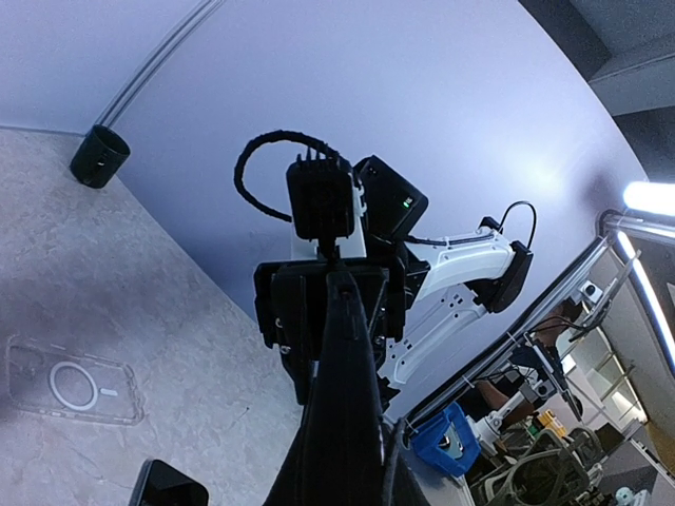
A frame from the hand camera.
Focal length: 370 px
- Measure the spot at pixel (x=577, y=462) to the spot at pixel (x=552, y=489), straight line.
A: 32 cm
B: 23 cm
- B
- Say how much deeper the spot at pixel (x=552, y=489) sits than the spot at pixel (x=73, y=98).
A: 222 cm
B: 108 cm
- B
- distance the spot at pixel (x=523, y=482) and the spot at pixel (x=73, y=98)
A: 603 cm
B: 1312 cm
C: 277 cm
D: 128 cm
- C
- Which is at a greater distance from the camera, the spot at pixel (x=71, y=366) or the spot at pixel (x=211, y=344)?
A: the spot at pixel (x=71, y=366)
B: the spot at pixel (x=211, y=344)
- B
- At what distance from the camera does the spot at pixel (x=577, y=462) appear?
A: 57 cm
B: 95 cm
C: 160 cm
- C
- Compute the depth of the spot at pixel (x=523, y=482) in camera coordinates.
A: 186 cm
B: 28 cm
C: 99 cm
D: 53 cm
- A
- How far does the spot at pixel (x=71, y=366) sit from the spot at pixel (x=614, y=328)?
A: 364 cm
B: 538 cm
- B
